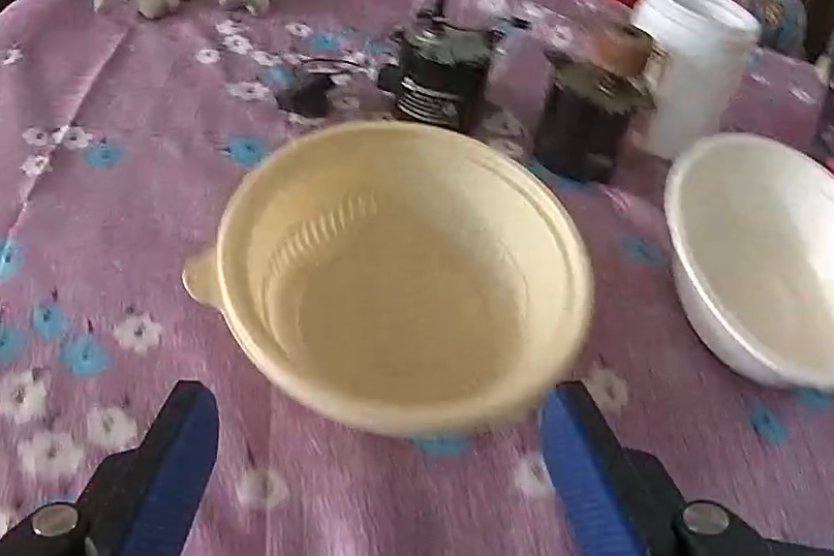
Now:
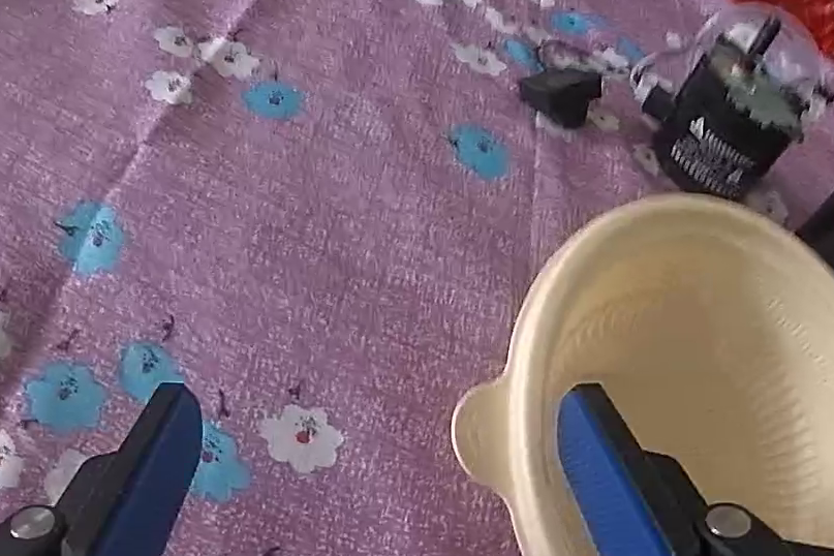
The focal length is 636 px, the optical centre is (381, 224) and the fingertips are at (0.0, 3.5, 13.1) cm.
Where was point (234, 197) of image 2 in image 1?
[84, 215]
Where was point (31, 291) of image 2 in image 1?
out of view
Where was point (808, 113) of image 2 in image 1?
[502, 42]
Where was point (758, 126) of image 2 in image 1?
[448, 66]
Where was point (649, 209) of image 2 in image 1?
[318, 137]
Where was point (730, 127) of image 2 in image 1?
[432, 75]
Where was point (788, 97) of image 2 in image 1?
[485, 37]
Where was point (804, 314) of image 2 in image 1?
[468, 177]
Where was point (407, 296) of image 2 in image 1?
[195, 243]
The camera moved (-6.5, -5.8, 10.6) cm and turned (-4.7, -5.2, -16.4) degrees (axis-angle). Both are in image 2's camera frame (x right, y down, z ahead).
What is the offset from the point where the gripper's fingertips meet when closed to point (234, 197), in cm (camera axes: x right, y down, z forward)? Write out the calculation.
In image 1: (84, 215)
Lens distortion: too large to triangulate
Depth by eye: about 20.2 cm
Right of the camera = (x - centre x) * depth / focal length = (234 - 381) * 20.2 / 636 = -4.7 cm
Down from the camera = (y - centre y) * depth / focal length = (197 - 224) * 20.2 / 636 = -0.9 cm
Offset = (right, down, depth) - fingertips = (-4.7, -0.9, 20.2) - (0.0, 3.5, 13.1) = (-4.7, -4.4, 7.1) cm
If I closed now, would that point be between the fingertips? no
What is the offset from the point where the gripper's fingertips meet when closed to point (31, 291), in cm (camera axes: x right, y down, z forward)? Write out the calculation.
In image 1: out of view, so can't triangulate
Depth by eye: about 16.0 cm
Right of the camera: about -9.9 cm
Down from the camera: about 1.9 cm
Offset = (right, down, depth) - fingertips = (-9.9, 1.9, 16.0) - (0.0, 3.5, 13.1) = (-9.9, -1.6, 2.9) cm
If I closed now, would that point be between the fingertips? no
